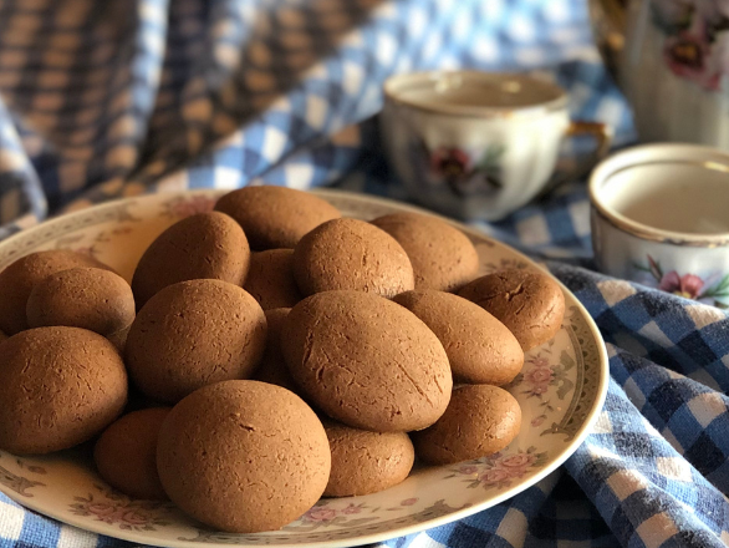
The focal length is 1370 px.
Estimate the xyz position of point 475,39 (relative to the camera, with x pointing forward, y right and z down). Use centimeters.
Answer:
(109, 9, -19)

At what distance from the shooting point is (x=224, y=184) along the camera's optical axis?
848 mm

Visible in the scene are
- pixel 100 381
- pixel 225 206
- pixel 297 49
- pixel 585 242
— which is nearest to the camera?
pixel 100 381

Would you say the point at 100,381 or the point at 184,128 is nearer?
the point at 100,381

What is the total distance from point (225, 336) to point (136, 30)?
1.64 ft

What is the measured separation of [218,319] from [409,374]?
85 millimetres

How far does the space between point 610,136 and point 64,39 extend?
460 millimetres

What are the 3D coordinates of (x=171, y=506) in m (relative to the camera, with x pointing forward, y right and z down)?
(0.58, -0.08, 0.10)

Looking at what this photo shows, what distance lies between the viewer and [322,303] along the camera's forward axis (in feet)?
1.93

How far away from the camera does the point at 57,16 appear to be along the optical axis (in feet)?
3.66

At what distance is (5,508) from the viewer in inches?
22.4

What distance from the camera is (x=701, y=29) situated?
82cm

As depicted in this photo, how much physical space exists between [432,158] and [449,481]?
0.93 ft

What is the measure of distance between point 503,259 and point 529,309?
0.30ft

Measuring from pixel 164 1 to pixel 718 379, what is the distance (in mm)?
551

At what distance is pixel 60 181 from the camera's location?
90 cm

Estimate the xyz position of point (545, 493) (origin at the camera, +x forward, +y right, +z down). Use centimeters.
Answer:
(65, 8, 10)

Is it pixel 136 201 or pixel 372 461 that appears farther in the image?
pixel 136 201

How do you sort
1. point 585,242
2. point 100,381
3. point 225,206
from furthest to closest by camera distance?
point 585,242
point 225,206
point 100,381

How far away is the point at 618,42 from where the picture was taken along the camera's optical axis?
89 centimetres

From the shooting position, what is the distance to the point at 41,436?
1.89ft

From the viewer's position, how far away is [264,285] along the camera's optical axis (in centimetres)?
65

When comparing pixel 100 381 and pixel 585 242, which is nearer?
pixel 100 381
